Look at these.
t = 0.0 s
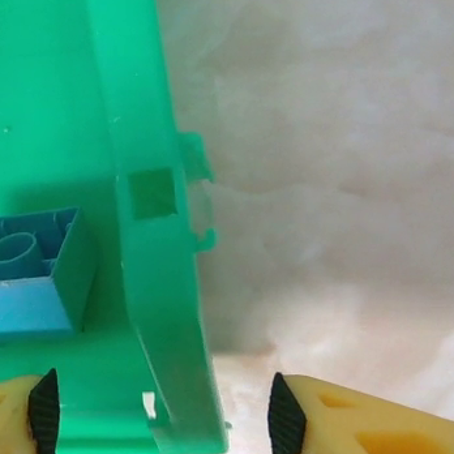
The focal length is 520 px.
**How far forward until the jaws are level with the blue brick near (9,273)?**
3.8cm

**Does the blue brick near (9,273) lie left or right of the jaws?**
left

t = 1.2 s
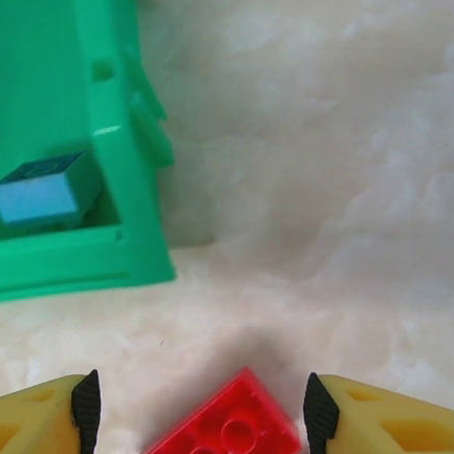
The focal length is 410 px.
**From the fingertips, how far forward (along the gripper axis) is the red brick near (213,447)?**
3.2cm

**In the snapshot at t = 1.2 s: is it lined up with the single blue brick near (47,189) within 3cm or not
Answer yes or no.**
no

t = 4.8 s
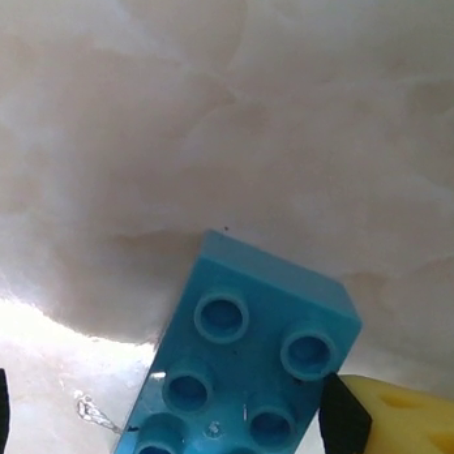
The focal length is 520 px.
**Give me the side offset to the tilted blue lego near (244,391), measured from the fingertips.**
1.5cm right

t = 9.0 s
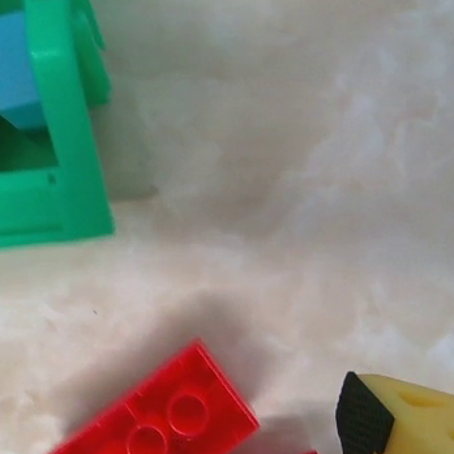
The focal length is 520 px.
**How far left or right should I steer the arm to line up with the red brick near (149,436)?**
0.4cm left

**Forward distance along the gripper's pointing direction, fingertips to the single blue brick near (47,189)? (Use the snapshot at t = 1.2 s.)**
8.0cm

